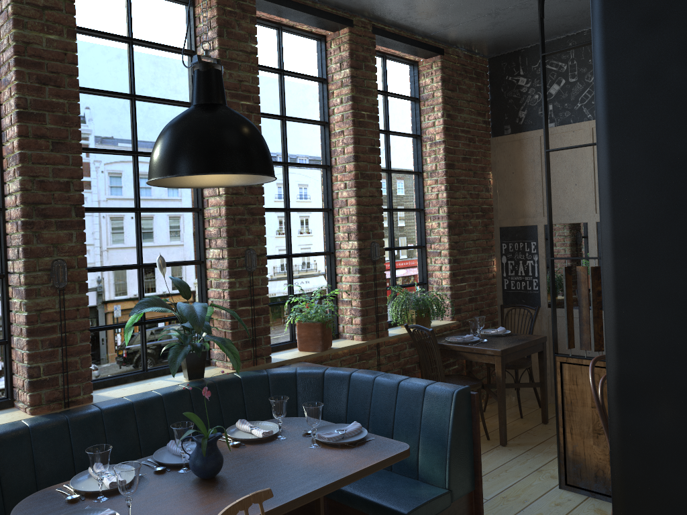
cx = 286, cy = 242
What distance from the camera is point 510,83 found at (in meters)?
5.66

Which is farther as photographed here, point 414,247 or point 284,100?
point 414,247

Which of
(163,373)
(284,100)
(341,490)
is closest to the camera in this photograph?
(341,490)

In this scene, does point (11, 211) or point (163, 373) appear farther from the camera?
point (163, 373)

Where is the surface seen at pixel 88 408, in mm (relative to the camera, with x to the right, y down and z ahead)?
(-982, 825, 2931)

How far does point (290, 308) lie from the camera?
4.38m

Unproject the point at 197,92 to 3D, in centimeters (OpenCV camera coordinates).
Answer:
(-36, -60, 235)

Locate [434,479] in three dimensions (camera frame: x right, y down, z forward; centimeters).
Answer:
(73, 118, 293)

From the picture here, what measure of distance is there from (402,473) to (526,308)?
2.93 m

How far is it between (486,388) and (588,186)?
1.98 m

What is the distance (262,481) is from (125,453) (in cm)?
93

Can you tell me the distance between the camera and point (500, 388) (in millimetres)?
4399

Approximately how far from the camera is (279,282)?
432 centimetres

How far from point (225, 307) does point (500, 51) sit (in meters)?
3.82

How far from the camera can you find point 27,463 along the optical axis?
2643mm

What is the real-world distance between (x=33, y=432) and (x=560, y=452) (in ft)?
9.91

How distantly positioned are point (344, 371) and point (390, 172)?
2.25 meters

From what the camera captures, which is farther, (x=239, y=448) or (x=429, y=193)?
(x=429, y=193)

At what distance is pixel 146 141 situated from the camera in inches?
143

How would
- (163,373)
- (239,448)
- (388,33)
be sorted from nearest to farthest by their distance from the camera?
(239,448) < (163,373) < (388,33)

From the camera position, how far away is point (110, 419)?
9.64ft

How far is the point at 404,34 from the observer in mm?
4930

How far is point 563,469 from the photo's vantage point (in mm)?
3626
